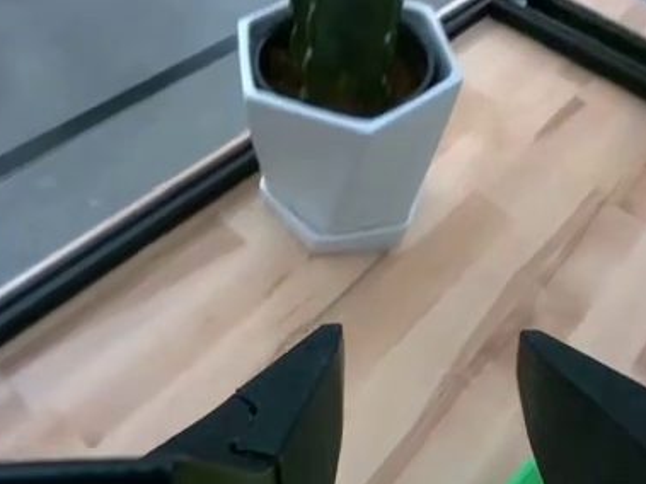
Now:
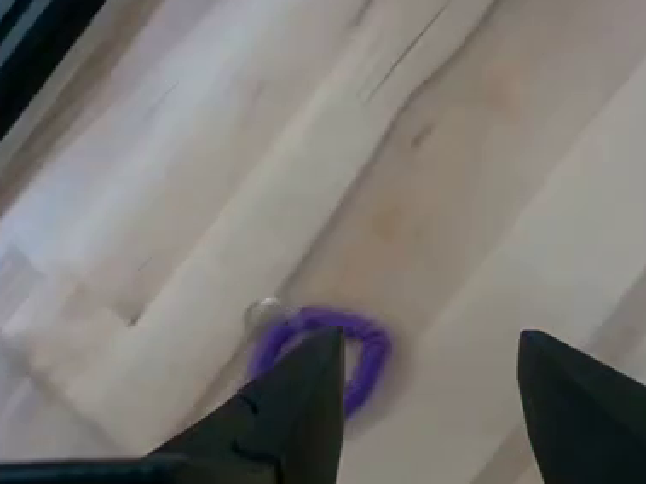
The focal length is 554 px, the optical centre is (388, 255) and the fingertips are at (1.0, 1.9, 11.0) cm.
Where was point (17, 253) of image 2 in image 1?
[18, 395]
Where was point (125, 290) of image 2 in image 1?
[91, 425]
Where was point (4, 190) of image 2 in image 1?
[19, 359]
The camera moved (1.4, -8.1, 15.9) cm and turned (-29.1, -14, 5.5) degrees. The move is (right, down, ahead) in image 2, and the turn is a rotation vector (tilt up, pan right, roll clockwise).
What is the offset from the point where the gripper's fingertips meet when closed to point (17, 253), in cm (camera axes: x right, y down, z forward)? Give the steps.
Match in image 1: (18, 395)
Lens distortion: small
Without the rotation = (18, 395) rotated by (29.1, 14, -5.5) degrees = (193, 132)
Parallax in x = 193 - 17 = 176 px
Pixels from centre = 193 - 388 = -195 px
Depth = (focal length * move right - pixels from centre * move ahead) / parallax = (554 * 1.4 - (-195) * 15.9) / 176 = (775.6 - (-3100.5)) / 176 = 3876.1 / 176 = 22.0 cm
Right of the camera ≈ -14.9 cm
Down from the camera ≈ -0.1 cm
From the fingertips = (right, down, depth) - fingertips = (-14.9, -0.1, 22.0) - (1.0, 1.9, 11.0) = (-15.9, -2.0, 11.0) cm
Between the fingers? no
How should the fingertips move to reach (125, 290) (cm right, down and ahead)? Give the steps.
Match in image 1: (91, 425)
Lens distortion: small
Without the rotation = (91, 425) rotated by (29.1, 14, -5.5) degrees = (258, 152)
Parallax in y = 152 - 290 = -138 px
Pixels from centre = 152 - 255 = -103 px
Depth = (focal length * move down - pixels from centre * move ahead) / parallax = (554 * (-8.1) - (-103) * 15.9) / (-138) = (-4487.4 - (-1637.7)) / (-138) = -2849.7 / (-138) = 20.6 cm
Right of the camera = (x - centre x) * depth / focal length = (125 - 388) * 20.6 / 554 = -9.8 cm
Down from the camera = (y - centre y) * depth / focal length = (290 - 255) * 20.6 / 554 = 1.3 cm
From the fingertips = (right, down, depth) - fingertips = (-9.8, 1.3, 20.6) - (1.0, 1.9, 11.0) = (-10.8, -0.6, 9.6) cm
Between the fingers? no
